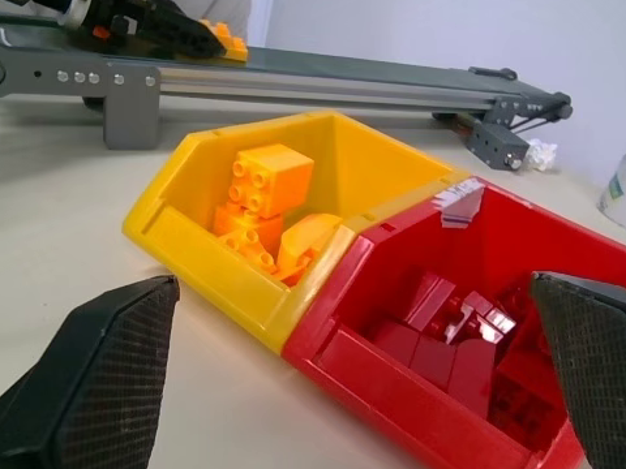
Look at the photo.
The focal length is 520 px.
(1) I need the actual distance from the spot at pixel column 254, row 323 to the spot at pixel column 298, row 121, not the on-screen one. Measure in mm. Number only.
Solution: 156
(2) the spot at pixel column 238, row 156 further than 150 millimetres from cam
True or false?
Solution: true
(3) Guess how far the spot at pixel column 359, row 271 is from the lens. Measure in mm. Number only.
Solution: 224
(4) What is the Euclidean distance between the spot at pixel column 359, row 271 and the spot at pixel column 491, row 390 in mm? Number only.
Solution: 87
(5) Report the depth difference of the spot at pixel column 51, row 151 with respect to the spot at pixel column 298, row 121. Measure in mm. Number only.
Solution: 55
